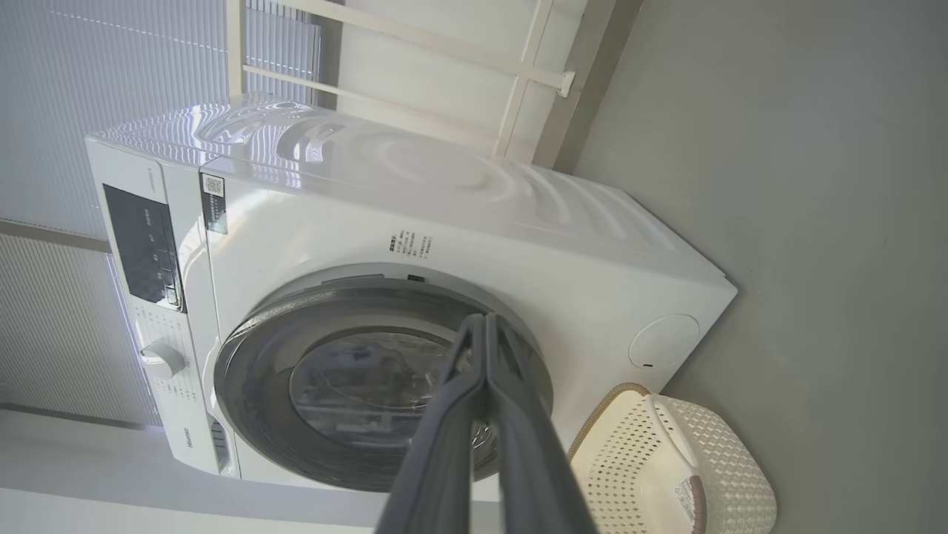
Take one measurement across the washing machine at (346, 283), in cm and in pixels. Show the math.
Physical size: about 75.5 cm
Endpoints: (135, 337), (644, 209)
Apparent size = sqrt((644 - 135)^2 + (337 - 209)^2) = 525 px
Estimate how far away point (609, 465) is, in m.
0.555
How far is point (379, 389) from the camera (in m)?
0.518
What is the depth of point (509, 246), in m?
0.402
